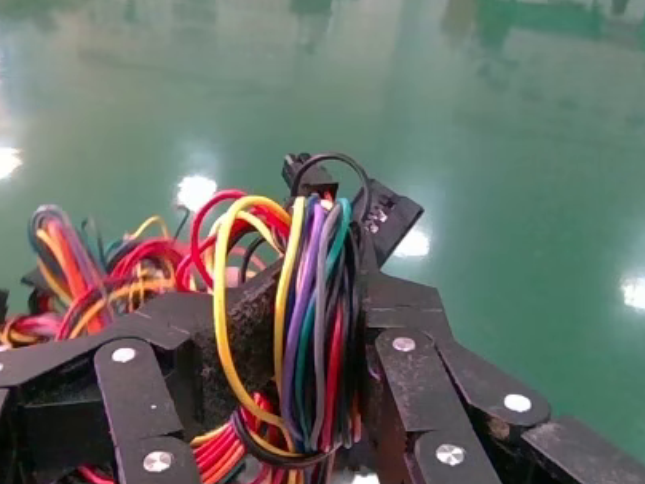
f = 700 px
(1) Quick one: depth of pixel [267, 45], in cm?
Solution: 367.1 cm
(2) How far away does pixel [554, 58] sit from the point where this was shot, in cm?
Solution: 394.6 cm
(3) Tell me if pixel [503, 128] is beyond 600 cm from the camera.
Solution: no
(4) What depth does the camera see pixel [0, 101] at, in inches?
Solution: 108.8 in
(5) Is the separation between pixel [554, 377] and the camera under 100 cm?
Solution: no
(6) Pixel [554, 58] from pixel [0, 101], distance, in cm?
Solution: 289.2 cm
